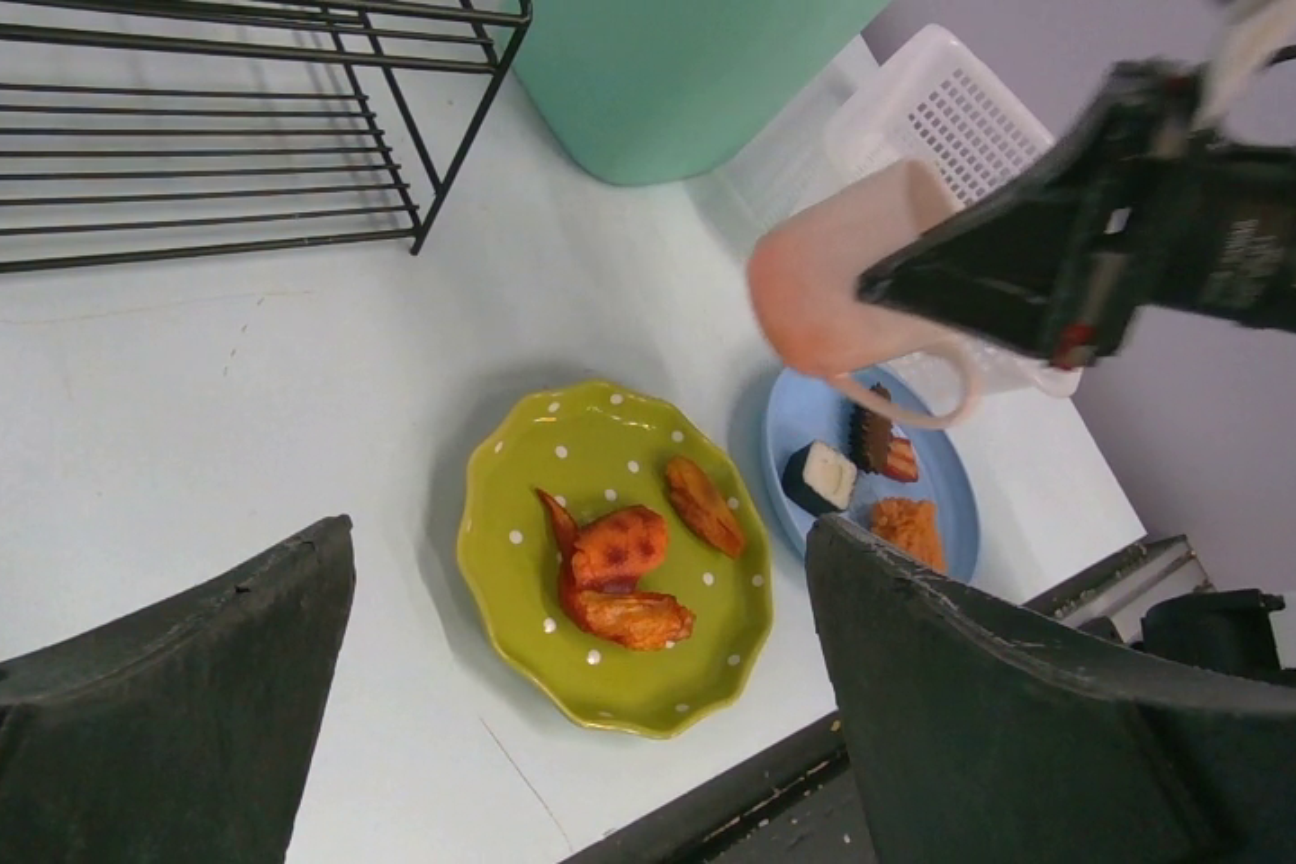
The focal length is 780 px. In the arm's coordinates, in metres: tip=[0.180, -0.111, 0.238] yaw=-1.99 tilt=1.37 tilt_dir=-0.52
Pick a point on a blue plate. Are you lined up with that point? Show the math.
Blue plate: at (807, 405)
Spot straight below the gripper: (335, 701)
Gap right in the picture ≈ 0.300 m
Gap up in the picture ≈ 0.223 m
Picture right, in the arm's axes = (cos(yaw), sin(yaw)) = (cos(-1.99), sin(-1.99)) = (-0.407, -0.913)
Picture up, in the arm's axes = (-sin(yaw), cos(yaw)) = (0.913, -0.407)
Move = gap right × picture right + gap up × picture up = 0.300 × (-0.407, -0.913) + 0.223 × (0.913, -0.407) = (0.081, -0.365) m
Goal = tip + move = (0.180, -0.111) + (0.081, -0.365) = (0.261, -0.476) m
Distance to move = √(0.081² + (-0.365)²) = 0.374 m
Lined up (within 0.02 m)? 0.374 ≥ 0.02, so no
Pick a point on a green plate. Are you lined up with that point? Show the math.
Green plate: at (584, 441)
Spot straight below the gripper: (335, 701)
Gap right in the picture ≈ 0.118 m
Gap up in the picture ≈ 0.151 m
Picture right, in the arm's axes = (cos(yaw), sin(yaw)) = (cos(-1.99), sin(-1.99)) = (-0.407, -0.913)
Picture up, in the arm's axes = (-sin(yaw), cos(yaw)) = (0.913, -0.407)
Move = gap right × picture right + gap up × picture up = 0.118 × (-0.407, -0.913) + 0.151 × (0.913, -0.407) = (0.090, -0.169) m
Goal = tip + move = (0.180, -0.111) + (0.090, -0.169) = (0.270, -0.280) m
Distance to move = √(0.090² + (-0.169)²) = 0.191 m
Lined up (within 0.02 m)? 0.191 ≥ 0.02, so no
